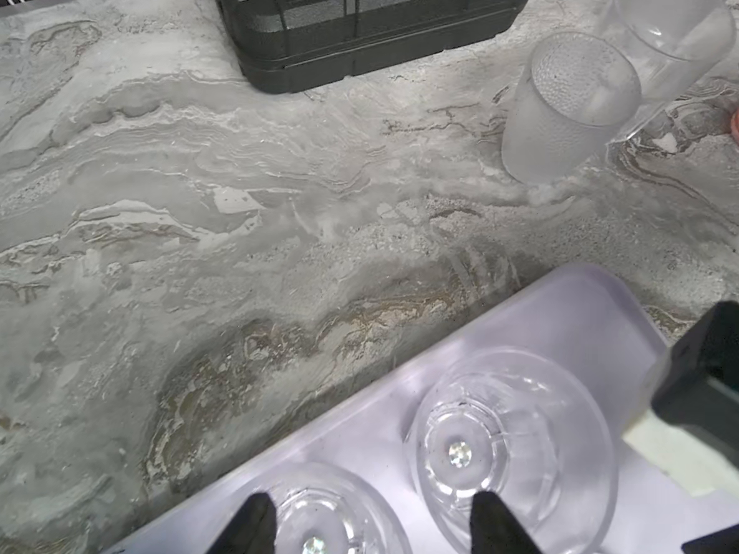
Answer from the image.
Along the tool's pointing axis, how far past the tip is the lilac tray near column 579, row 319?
It's 18.0 cm.

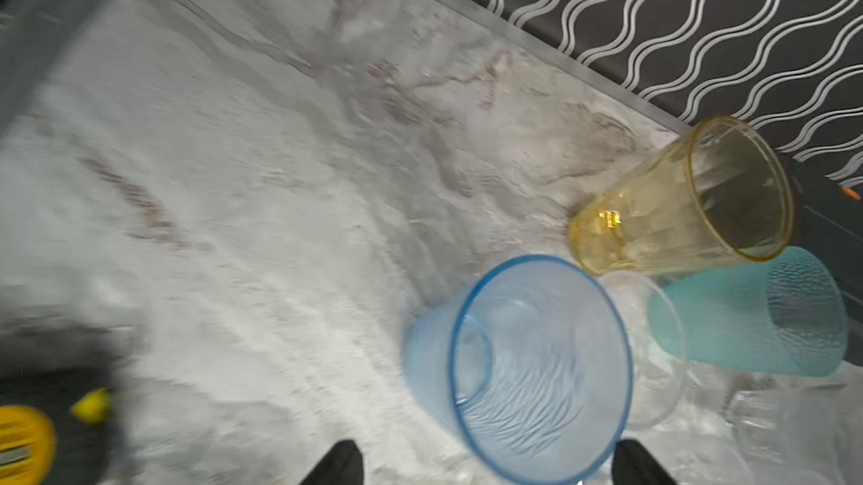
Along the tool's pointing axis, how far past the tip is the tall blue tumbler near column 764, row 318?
It's 14.4 cm.

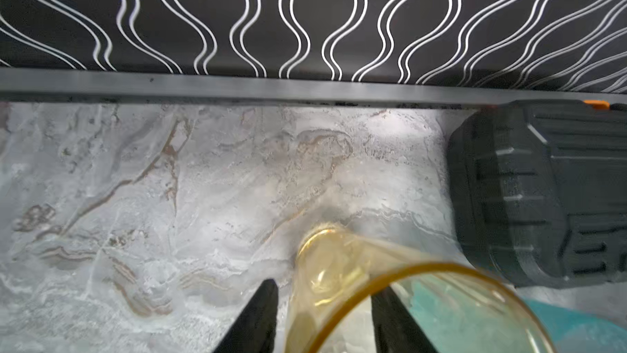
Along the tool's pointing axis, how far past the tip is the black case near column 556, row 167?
It's 9.4 cm.

